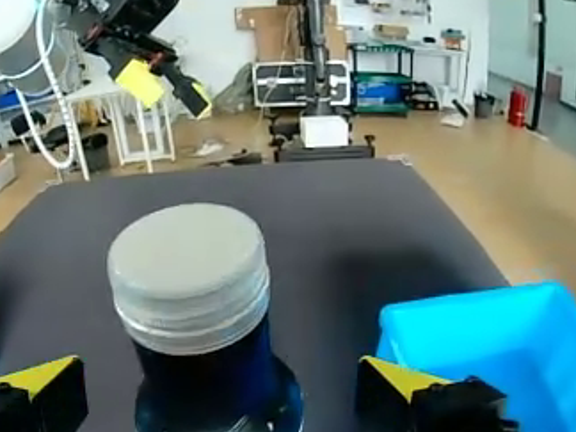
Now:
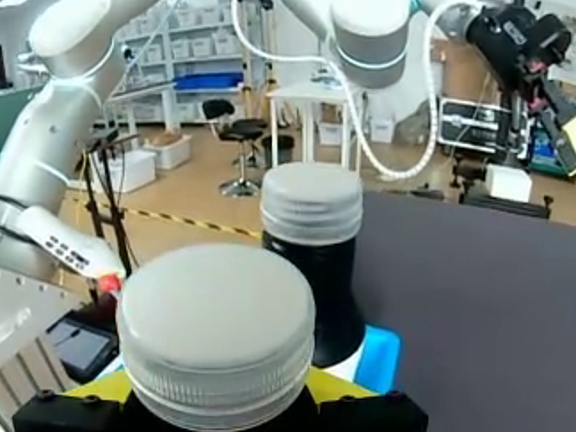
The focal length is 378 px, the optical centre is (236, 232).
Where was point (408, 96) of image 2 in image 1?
[221, 69]
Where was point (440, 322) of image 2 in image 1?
[74, 295]
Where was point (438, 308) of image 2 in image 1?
[80, 282]
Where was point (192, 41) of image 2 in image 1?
hidden
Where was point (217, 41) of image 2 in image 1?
hidden
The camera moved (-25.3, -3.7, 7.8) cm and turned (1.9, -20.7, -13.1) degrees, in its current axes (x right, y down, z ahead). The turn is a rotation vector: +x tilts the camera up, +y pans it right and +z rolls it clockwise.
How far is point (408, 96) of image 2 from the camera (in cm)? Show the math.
In image 1: (221, 69)
Lens distortion: too large to triangulate
Depth by eye ≈ 376.7 cm
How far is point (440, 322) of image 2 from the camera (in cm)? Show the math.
In image 1: (74, 295)
Lens distortion: too large to triangulate
Depth by eye ≈ 33.9 cm
